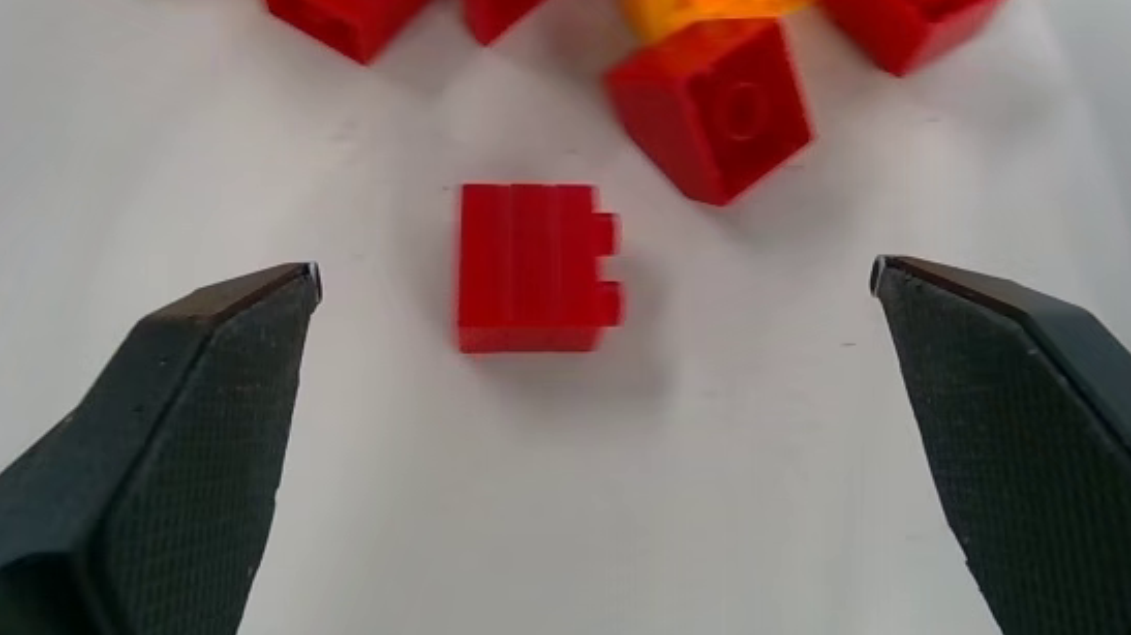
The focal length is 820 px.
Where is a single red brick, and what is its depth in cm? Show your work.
Pixel: (532, 269)
Edges: (540, 185), (540, 350)
Apparent size = 350 − 185 = 165 px
Real size ≈ 3.2 cm
Depth = focal length × real size / apparent size = 820 × 3.2 / 165 = 15.9 cm
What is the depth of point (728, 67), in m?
0.162
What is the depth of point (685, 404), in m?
0.155
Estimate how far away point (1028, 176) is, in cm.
18.5
